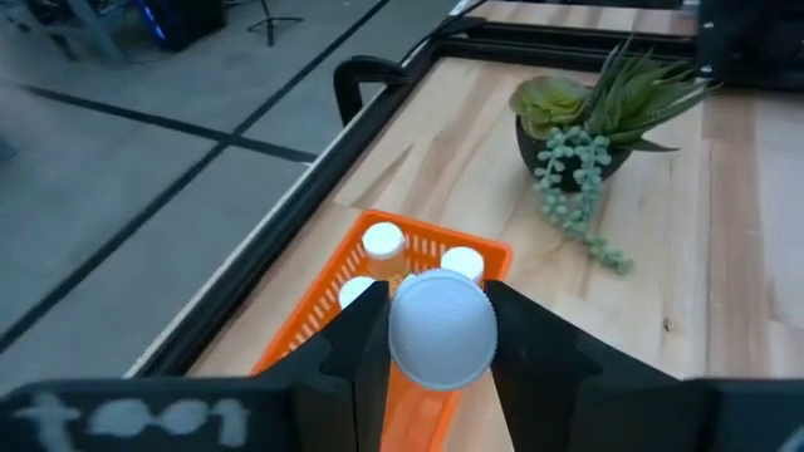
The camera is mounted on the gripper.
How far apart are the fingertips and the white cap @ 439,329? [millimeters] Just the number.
20

